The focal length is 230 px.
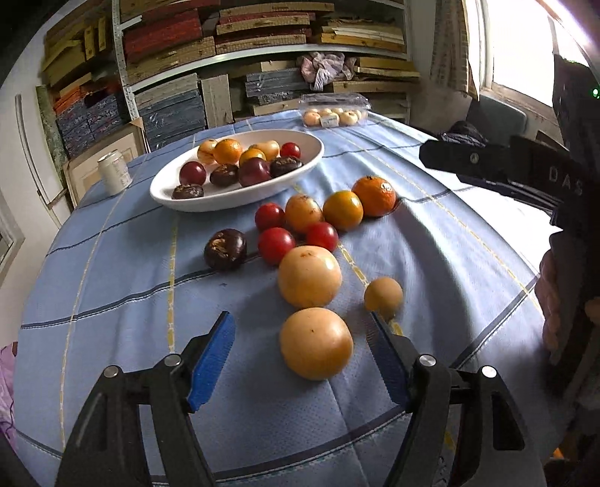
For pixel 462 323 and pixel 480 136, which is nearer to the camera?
pixel 462 323

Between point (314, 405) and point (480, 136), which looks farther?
point (480, 136)

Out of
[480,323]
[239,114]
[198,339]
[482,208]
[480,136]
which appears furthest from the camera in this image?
[239,114]

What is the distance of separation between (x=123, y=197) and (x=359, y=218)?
42.7 cm

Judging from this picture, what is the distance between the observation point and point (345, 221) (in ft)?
0.656

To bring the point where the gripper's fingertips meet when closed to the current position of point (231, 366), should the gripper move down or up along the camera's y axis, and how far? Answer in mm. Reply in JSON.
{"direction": "down", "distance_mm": 39}

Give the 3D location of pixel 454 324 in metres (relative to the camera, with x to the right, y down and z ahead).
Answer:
(0.112, 0.051, 0.136)

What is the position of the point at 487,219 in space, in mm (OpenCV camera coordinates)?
(233, -45, 217)

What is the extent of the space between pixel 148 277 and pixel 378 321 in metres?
0.212

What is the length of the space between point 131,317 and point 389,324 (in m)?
0.215

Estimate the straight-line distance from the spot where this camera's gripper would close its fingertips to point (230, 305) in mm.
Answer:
67

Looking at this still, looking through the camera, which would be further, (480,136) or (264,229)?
(480,136)

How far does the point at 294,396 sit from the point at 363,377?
0.043 m

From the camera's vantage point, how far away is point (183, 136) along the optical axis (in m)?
1.126

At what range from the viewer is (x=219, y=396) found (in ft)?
0.392

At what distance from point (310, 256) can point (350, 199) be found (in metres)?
0.081

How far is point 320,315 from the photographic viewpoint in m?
0.128

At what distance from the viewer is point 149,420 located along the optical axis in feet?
0.332

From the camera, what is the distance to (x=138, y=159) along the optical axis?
0.514 metres

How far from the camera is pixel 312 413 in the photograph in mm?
111

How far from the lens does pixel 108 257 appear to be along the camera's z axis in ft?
0.728

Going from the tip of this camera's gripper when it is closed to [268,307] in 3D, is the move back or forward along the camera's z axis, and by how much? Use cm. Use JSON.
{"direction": "forward", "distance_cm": 3.5}

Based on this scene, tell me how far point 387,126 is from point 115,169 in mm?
619

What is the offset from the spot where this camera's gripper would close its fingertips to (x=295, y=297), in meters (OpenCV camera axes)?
(-0.003, -0.008, 0.014)

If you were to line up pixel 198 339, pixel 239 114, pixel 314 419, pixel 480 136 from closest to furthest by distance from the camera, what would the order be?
pixel 198 339 < pixel 314 419 < pixel 480 136 < pixel 239 114

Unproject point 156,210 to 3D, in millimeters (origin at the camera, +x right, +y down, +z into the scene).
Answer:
(-208, -65, 281)

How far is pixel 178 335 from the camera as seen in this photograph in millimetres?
151
